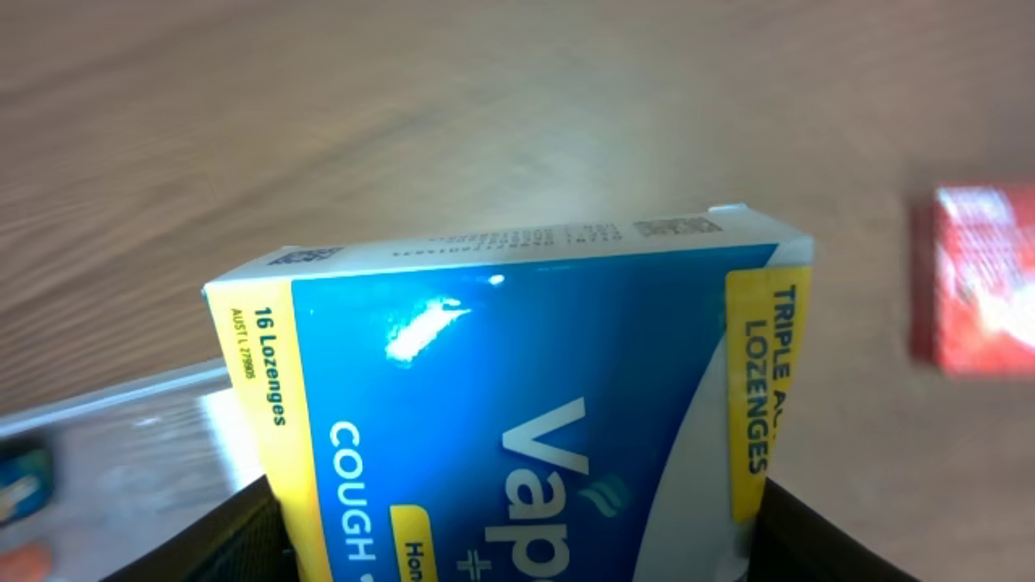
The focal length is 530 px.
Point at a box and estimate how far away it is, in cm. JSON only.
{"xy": [511, 387], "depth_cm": 6.6}
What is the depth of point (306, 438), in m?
0.070
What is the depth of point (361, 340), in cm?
6.6
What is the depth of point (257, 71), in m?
0.323
